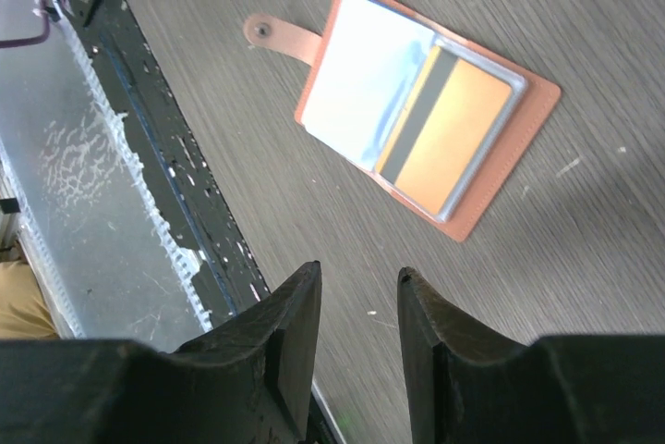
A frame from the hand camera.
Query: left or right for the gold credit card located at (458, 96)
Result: right
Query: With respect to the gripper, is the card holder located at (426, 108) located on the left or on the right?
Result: right
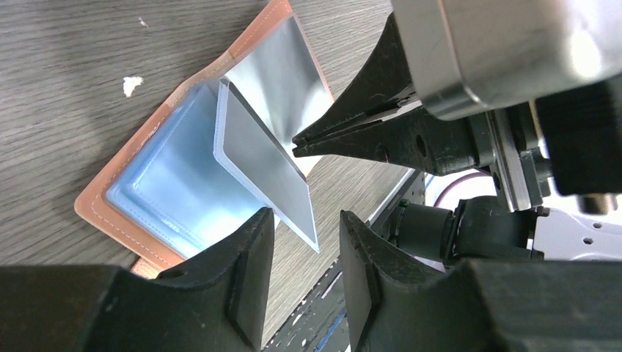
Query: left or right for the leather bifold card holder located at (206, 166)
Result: left
